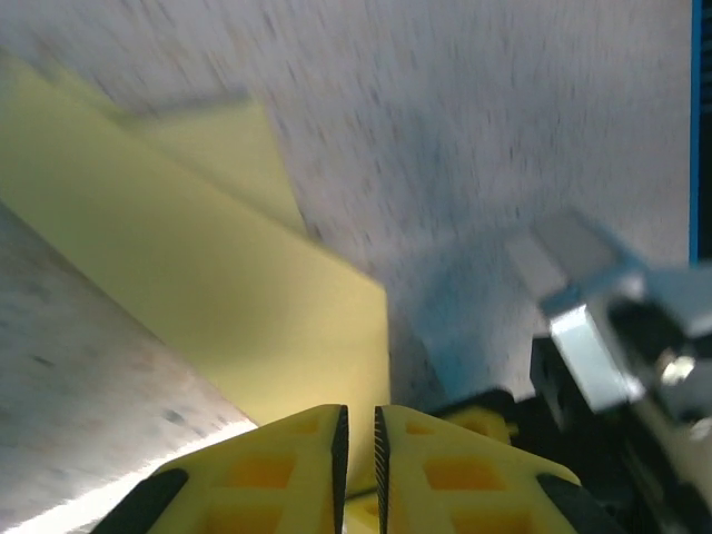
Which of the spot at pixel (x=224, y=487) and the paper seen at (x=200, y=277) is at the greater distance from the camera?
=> The paper seen at (x=200, y=277)
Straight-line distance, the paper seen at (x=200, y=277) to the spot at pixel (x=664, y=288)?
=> Approx. 11.0 cm
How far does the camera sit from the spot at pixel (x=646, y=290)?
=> Approx. 8.9 cm
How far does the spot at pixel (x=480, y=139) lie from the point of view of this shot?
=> Approx. 20.3 cm
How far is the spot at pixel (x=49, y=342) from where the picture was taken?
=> Approx. 9.5 cm
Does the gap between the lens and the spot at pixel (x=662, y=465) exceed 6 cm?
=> Yes
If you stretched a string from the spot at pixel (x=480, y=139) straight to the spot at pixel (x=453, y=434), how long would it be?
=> Approx. 16.2 cm
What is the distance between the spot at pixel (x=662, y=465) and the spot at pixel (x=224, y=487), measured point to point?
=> Approx. 12.2 cm
